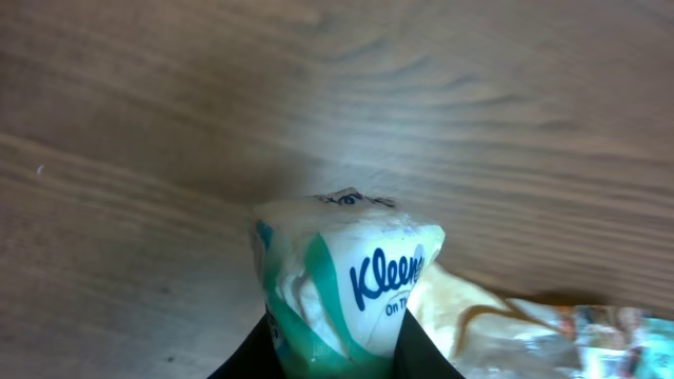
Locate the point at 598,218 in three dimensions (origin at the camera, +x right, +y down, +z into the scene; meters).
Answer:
(0.187, 0.020, 0.243)

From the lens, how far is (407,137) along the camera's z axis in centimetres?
21.5

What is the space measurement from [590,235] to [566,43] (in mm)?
134

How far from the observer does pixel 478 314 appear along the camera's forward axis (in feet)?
0.750

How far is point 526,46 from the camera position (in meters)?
0.220

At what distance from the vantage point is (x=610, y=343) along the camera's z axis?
221 millimetres

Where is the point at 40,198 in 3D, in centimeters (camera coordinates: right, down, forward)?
(-16.4, 0.4, 18.7)

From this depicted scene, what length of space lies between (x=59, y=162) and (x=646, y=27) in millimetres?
378

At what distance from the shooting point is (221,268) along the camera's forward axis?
20.7cm

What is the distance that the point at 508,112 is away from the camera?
0.732 feet

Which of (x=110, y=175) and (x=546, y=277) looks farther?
(x=546, y=277)

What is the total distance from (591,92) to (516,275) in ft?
0.444

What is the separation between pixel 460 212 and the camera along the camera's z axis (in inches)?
8.89

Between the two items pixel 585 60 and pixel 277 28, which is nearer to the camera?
pixel 277 28

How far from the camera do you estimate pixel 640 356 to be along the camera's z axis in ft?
0.744

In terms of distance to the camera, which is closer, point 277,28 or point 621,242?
point 277,28

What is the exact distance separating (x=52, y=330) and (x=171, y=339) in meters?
0.065

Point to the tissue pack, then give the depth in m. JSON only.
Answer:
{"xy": [349, 279], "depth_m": 0.063}
